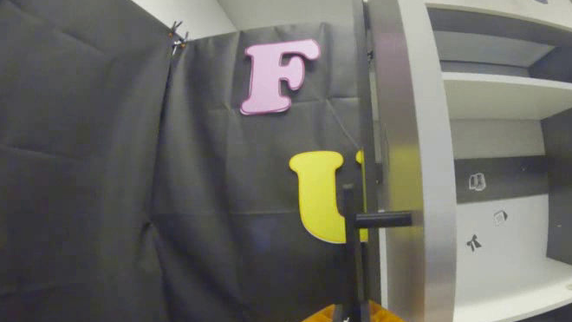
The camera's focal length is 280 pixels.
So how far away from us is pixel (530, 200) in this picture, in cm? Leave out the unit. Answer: 54.0
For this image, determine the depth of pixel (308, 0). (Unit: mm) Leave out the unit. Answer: 2253
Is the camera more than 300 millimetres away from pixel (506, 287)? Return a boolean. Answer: true
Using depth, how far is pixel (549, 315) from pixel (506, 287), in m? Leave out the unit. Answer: 0.263
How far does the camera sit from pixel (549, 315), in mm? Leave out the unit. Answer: 386
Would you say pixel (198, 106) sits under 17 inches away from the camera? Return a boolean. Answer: false
